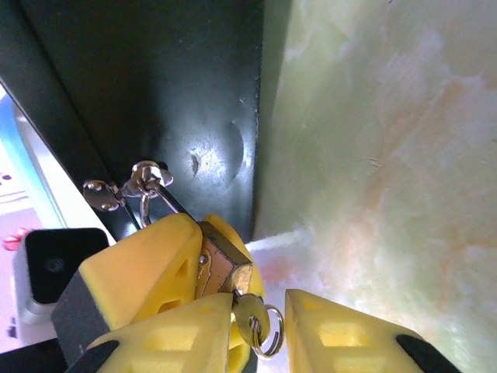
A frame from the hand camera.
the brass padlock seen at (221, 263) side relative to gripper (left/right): left
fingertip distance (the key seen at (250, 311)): 4 mm
